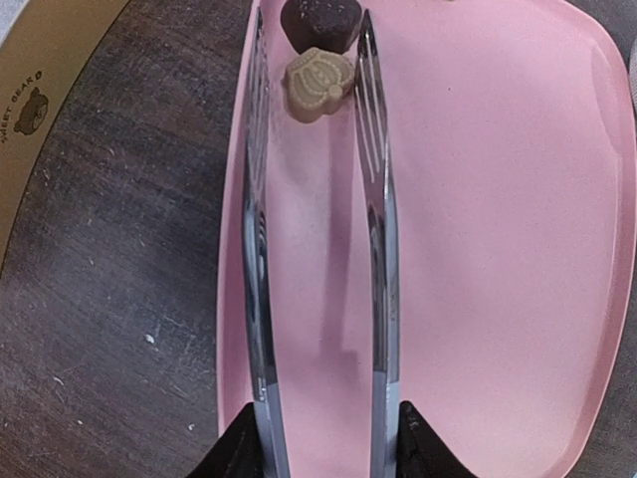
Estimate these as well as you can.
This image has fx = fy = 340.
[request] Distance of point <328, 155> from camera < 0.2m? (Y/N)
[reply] Y
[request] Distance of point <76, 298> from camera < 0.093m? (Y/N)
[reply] N
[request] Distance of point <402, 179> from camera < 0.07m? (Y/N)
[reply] N
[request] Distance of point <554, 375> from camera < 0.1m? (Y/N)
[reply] N
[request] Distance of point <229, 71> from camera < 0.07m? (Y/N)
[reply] N
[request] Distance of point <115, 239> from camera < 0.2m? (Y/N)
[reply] Y
